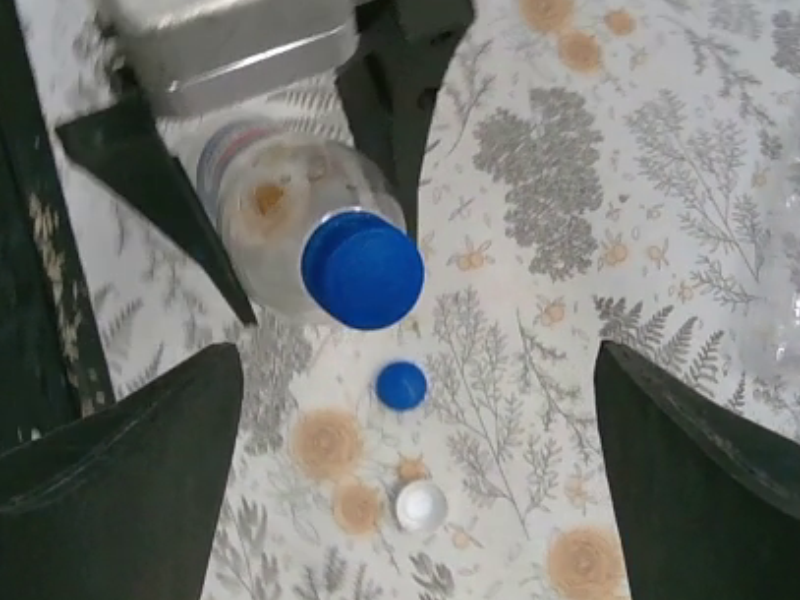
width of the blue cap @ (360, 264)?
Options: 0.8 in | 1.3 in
1.3 in

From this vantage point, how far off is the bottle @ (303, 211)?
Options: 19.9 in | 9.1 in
9.1 in

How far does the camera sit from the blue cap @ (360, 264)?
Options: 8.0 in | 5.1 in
8.0 in

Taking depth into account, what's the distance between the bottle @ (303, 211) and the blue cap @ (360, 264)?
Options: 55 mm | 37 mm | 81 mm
37 mm

